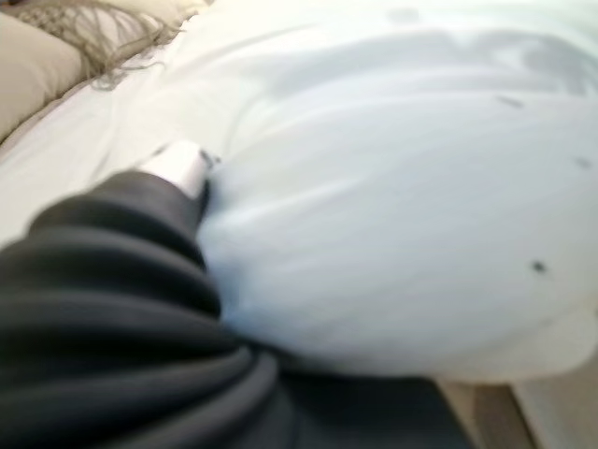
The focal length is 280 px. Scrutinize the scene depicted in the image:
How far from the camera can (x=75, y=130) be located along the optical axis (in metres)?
0.46

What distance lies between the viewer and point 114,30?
74.5 cm

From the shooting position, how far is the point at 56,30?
2.223 feet

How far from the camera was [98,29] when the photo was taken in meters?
0.71

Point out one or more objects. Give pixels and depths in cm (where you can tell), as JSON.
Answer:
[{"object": "duvet", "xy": [392, 214]}, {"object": "beige fringed cushion", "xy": [32, 62], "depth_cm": 57.0}]

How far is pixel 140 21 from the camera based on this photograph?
843mm

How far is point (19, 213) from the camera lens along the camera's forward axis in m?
0.33

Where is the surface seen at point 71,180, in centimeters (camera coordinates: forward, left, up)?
(35.4, 25.8, 6.1)

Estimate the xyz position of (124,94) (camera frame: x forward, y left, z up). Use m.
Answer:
(0.555, 0.298, 0.267)

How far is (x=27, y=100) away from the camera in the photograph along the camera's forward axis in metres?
0.53

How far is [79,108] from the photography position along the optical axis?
538 mm
